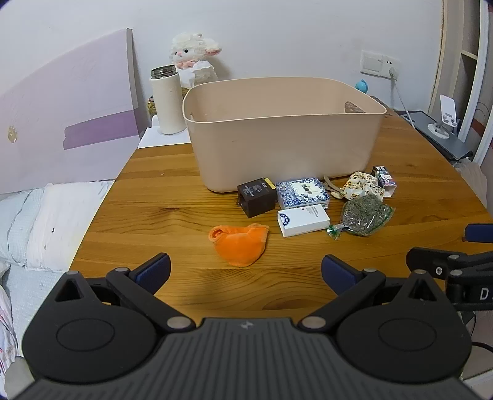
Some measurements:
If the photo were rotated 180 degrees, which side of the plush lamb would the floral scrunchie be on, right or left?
Left.

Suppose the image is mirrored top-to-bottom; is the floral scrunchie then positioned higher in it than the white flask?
Yes.

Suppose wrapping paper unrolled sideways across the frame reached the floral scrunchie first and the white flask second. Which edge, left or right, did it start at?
Right.

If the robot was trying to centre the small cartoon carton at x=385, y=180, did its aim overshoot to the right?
No.

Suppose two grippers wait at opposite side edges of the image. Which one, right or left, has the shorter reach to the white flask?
Left.

